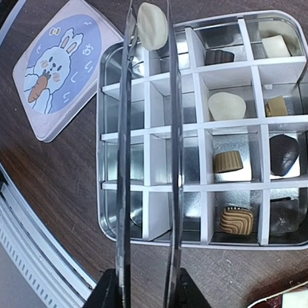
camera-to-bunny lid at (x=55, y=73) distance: 0.30 metres
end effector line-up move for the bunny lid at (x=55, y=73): 0.13 metres to the left, then 0.08 metres up
